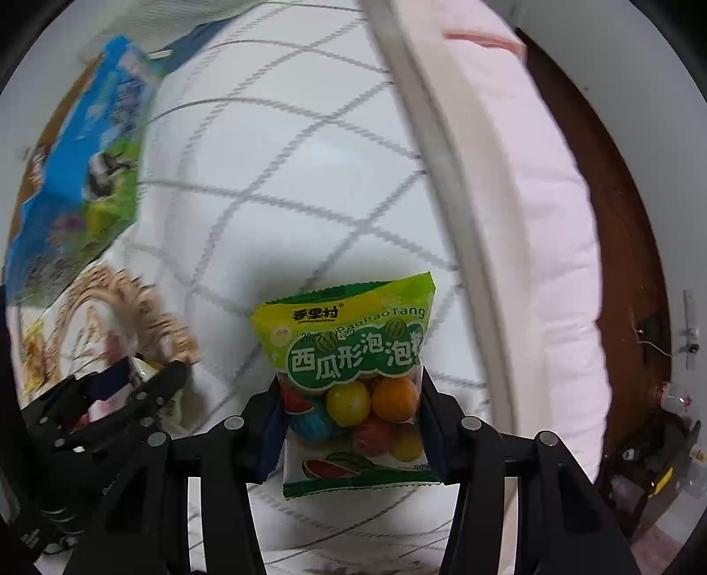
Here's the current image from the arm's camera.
* **pixel (410,274) depth (from camera) (inches):** 5.0
* **distance from camera to pixel (236,370) (inches):** 5.5
* **pixel (449,371) distance to camera (inches):** 4.9
* **pixel (337,431) camera range (inches):** 3.6
* **pixel (421,130) camera range (inches):** 5.0
* **real distance pixel (236,370) to pixel (547,312) (inches):** 7.3
